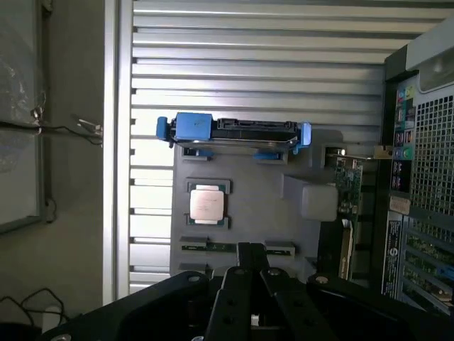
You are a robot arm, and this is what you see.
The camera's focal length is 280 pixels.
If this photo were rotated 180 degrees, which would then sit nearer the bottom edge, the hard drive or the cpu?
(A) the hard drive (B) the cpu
(A) the hard drive
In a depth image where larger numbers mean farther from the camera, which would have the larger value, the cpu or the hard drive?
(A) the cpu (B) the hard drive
(A) the cpu
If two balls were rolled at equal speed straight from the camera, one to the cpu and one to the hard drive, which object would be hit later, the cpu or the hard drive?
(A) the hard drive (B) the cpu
(B) the cpu
